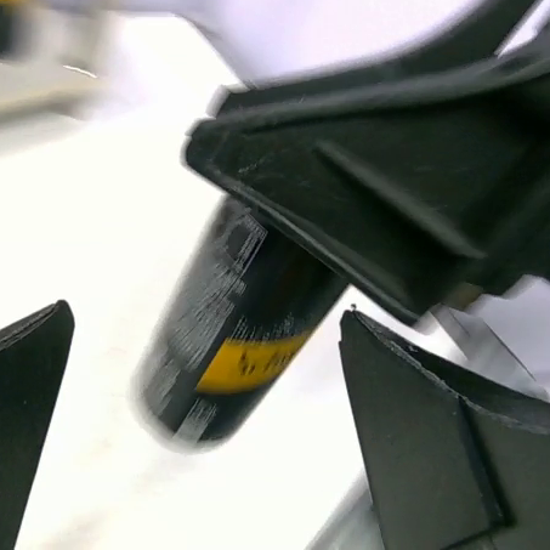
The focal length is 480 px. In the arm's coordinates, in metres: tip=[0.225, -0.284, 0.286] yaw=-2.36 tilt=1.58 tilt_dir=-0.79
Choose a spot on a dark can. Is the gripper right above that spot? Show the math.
Dark can: pixel (254, 298)
Going straight down, the gripper lands at: (41, 503)
Offset right in the image ≈ 0.013 m
Offset up in the image ≈ 0.008 m
Image right, in the arm's axes = (cos(yaw), sin(yaw)) = (cos(-2.36), sin(-2.36)) = (-0.710, -0.704)
Image up, in the arm's axes = (-sin(yaw), cos(yaw)) = (0.704, -0.710)
Move = offset right · image right + offset up · image up = 0.013 · (-0.710, -0.704) + 0.008 · (0.704, -0.710) = (-0.004, -0.015) m
New position = tip + move = (0.225, -0.284) + (-0.004, -0.015) = (0.221, -0.299) m
Distance to move = √((-0.004)² + (-0.015)²) = 0.016 m
Lined up (within 0.02 m)? 0.016 < 0.02, so yes
